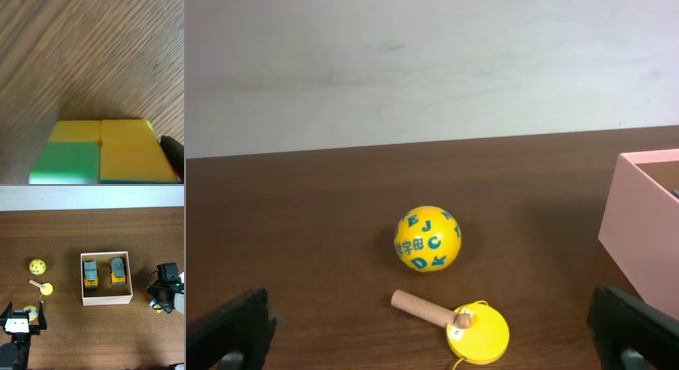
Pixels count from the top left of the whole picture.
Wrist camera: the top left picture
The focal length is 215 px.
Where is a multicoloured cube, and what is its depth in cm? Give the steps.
Pixel: (126, 149)
Edges: (41, 155), (163, 155)
Size in pixels = 163 − 41 = 122 px
Physical size ≈ 4.6 cm
Distance = focal length × physical size / size in pixels = 215 × 4.6 / 122 = 8.1 cm
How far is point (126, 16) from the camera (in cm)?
10.7
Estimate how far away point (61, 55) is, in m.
0.11
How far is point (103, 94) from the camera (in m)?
0.12
